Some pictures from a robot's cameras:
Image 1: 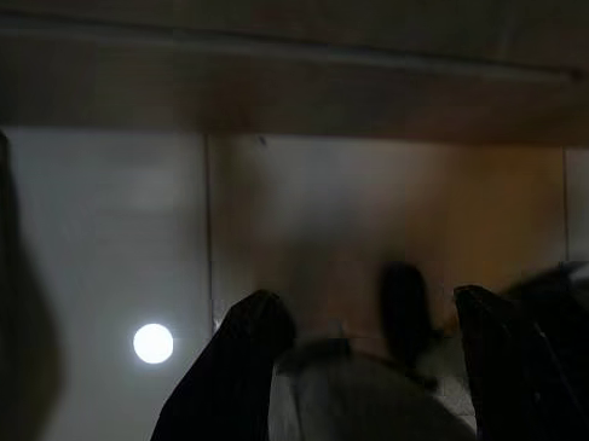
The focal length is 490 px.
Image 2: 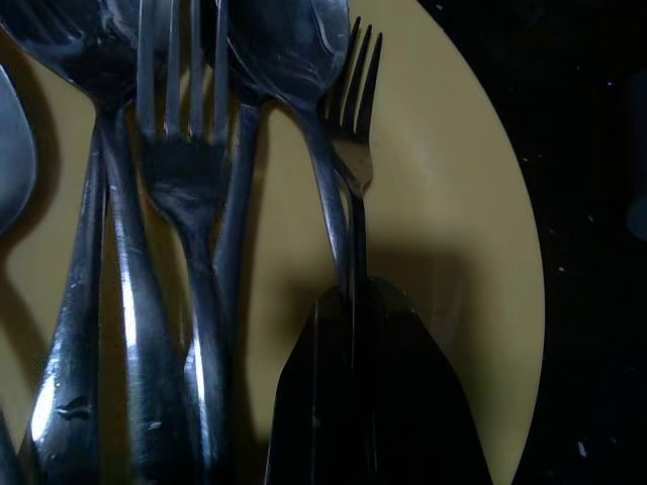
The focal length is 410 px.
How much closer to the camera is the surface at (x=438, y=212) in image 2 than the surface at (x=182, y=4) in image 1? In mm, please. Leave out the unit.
160

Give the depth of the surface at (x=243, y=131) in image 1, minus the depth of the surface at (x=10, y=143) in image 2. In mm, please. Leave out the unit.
510

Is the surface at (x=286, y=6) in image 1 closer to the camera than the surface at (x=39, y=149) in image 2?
No.

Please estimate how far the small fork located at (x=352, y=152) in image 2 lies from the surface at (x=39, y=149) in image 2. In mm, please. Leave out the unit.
77

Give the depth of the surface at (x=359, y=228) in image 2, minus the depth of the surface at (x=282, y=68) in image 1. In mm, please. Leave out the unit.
-272

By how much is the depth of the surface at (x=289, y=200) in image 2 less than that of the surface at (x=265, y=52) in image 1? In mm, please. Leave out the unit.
233

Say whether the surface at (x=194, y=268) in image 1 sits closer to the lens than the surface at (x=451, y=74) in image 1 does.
No.

